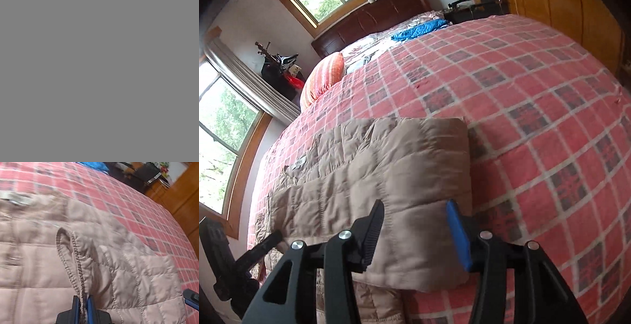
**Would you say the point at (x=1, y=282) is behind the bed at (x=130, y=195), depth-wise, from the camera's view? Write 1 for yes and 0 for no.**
0

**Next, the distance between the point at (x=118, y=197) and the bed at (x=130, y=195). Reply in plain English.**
The estimated distance from the bed at (x=130, y=195) to the point at (x=118, y=197) is 10.4 cm.

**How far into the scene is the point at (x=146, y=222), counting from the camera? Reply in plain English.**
The depth of the point at (x=146, y=222) is 45.8 cm.

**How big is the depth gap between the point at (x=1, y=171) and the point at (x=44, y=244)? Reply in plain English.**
Depth-wise, the point at (x=1, y=171) exceeds the point at (x=44, y=244) by 6.1 cm.

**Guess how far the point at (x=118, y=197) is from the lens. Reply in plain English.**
The point at (x=118, y=197) is at a depth of 46.0 cm.

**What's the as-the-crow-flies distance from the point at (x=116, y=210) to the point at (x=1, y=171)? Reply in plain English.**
Measured point to point, the point at (x=116, y=210) and the point at (x=1, y=171) are 31.6 cm apart.

